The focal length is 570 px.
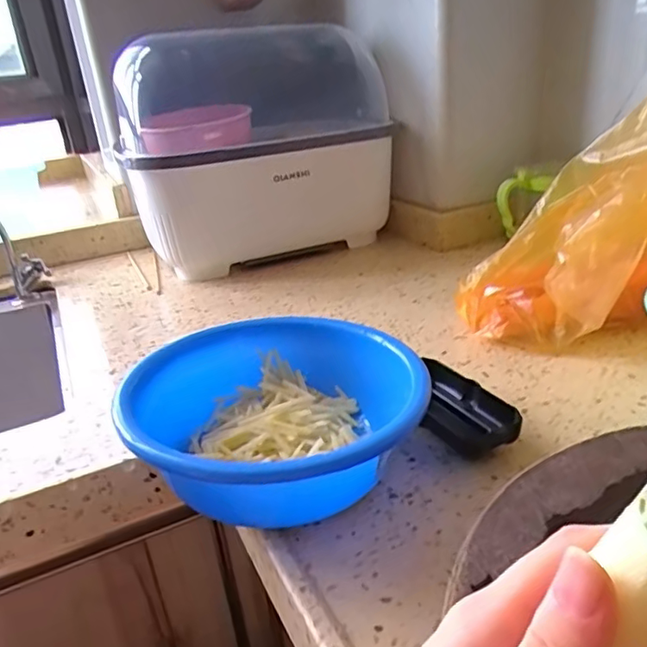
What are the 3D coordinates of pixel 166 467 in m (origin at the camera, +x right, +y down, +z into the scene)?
(-0.081, 0.075, 0.292)

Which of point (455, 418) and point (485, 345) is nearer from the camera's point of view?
point (455, 418)

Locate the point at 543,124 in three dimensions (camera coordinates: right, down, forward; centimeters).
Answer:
(32.3, -29.3, 83.2)

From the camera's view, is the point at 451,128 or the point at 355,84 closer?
the point at 451,128

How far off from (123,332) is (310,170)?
314 mm

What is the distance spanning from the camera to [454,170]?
0.83 metres

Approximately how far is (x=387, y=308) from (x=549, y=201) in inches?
7.69

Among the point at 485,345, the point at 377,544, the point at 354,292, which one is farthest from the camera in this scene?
the point at 354,292

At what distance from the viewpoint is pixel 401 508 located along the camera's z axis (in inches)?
13.71

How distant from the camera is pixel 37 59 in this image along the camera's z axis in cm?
113.0

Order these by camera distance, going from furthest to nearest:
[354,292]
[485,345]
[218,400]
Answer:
1. [354,292]
2. [485,345]
3. [218,400]

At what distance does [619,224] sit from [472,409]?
6.91 inches

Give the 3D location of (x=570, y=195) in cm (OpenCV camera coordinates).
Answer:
(22.9, -11.9, 52.3)

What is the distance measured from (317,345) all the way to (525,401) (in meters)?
0.17

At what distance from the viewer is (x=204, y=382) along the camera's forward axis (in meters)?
0.43

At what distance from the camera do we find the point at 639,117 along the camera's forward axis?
0.48 m

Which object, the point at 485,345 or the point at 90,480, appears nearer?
the point at 90,480

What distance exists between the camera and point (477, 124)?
799 millimetres

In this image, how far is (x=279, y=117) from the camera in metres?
0.93

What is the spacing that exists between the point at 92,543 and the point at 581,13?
2.800ft

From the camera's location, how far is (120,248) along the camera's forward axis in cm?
91.9

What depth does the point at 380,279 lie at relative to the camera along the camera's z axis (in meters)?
0.72

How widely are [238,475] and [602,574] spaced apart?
0.599 feet
